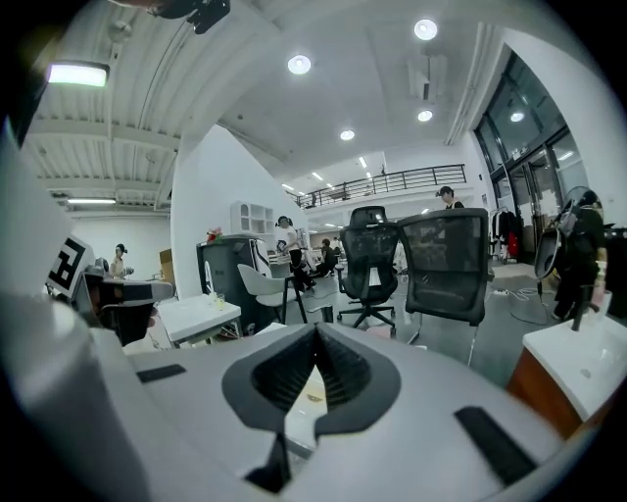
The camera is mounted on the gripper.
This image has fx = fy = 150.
As the crow flies, the surface at (294, 176) to the surface at (206, 183) is 5.91 m.
Comparing how far the surface at (399, 150) and the surface at (294, 176) are from the camera, the farther is the surface at (294, 176).
The front-to-back separation from the surface at (384, 263) back to the surface at (386, 151) is 4.13 m.
Seen from the camera, the surface at (206, 183) lies at a depth of 2.20 m.
